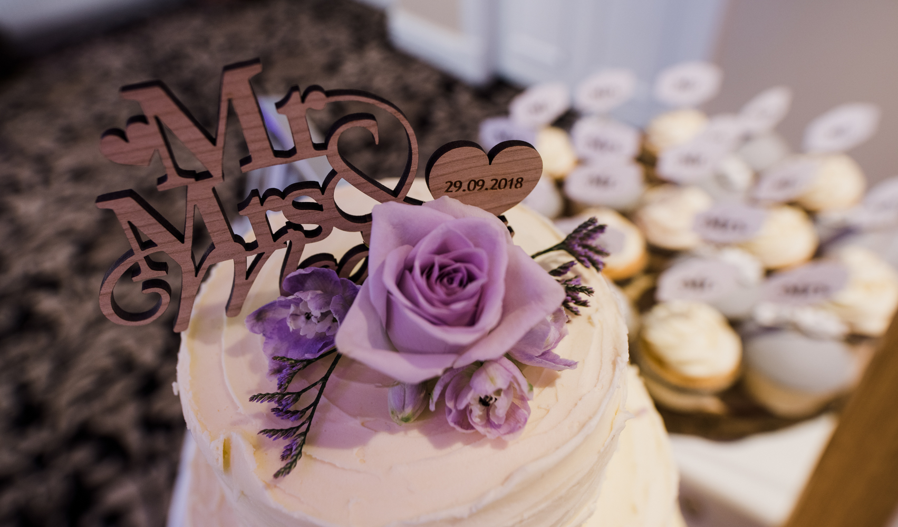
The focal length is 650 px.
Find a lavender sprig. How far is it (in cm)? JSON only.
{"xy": [293, 414], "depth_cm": 19.5}
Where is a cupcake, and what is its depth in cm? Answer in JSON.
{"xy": [799, 371], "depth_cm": 38.8}
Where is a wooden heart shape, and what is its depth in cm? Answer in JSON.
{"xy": [484, 173], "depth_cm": 20.1}
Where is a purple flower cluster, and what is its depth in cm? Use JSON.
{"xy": [429, 319], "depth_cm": 16.6}
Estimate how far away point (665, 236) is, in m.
0.480
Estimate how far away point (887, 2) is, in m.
0.516
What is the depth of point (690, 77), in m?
0.507
